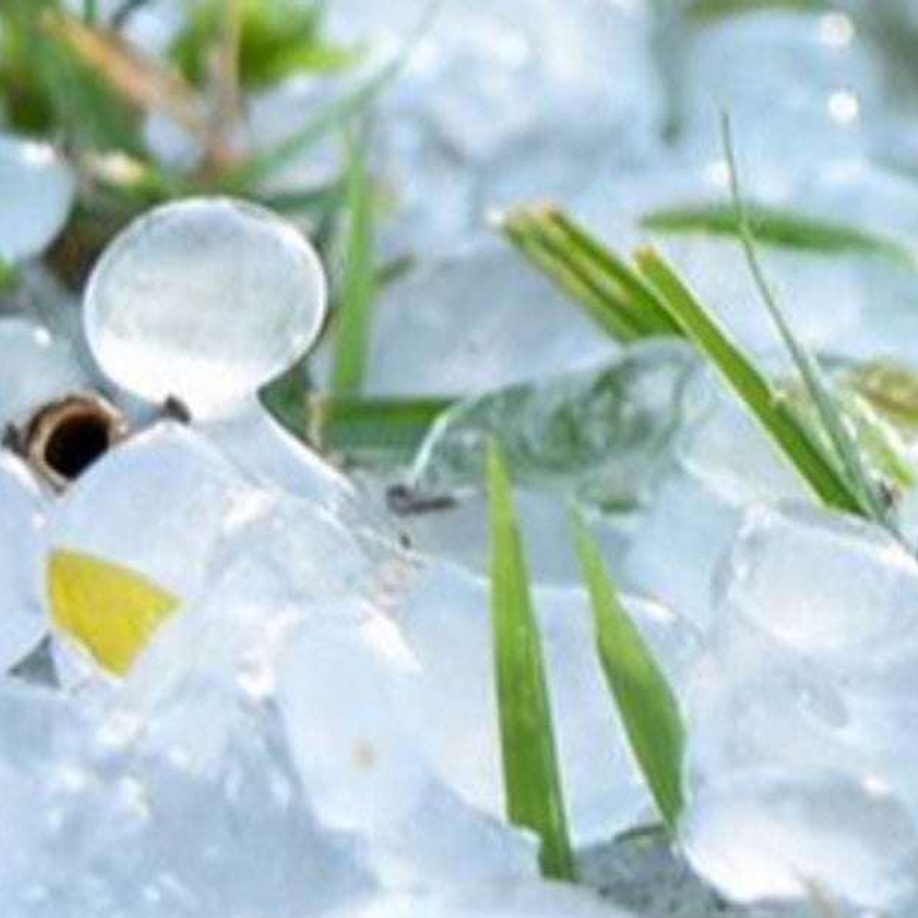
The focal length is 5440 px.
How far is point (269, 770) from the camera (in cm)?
27.6
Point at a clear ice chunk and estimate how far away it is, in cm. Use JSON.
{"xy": [850, 684], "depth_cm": 28.4}
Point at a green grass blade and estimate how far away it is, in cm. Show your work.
Location: (522, 687)
Opposite edges: (489, 444), (553, 880)
Span in the image = √((553 - 489)² + (880 - 444)²) = 441 px
Actual span ≈ 2.3 cm
Distance = focal length · actual span / span in the image = 5440 · 2.3 / 441 = 28.4 cm
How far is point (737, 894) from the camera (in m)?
0.268
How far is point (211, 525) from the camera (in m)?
0.301
